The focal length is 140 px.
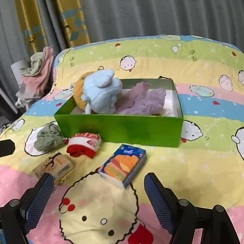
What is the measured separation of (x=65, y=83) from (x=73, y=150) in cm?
49.2

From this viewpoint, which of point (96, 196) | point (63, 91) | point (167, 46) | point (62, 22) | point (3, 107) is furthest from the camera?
point (3, 107)

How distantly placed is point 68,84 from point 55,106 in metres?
0.187

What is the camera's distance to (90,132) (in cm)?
29.2

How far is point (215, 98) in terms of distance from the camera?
1.311ft

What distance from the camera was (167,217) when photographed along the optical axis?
6.5 cm

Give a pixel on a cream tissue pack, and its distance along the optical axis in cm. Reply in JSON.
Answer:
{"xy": [53, 166], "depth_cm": 22.9}

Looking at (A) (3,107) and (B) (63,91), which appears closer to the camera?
(B) (63,91)

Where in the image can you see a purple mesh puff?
(146, 102)

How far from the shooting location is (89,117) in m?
0.265

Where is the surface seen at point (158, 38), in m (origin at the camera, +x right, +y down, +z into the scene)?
(0.186, -0.396, 0.563)

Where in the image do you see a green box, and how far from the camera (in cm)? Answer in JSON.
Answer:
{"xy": [118, 129], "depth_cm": 26.9}

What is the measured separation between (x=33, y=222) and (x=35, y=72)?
0.785 metres

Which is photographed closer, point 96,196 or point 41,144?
point 96,196

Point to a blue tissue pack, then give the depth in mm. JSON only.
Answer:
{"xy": [123, 165], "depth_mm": 209}

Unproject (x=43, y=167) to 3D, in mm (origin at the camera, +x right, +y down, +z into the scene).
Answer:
(-150, 85, 228)

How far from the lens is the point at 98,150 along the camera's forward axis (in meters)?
0.284

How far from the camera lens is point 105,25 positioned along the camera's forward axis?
833 mm

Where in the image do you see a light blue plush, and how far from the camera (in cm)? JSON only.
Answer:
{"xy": [100, 90], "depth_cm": 25.8}

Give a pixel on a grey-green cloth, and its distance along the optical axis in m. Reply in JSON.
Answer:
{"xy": [48, 137], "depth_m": 0.291}

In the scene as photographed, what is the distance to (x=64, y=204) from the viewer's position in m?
0.182

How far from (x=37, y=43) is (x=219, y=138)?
1355 millimetres

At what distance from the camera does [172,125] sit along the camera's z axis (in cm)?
23.5
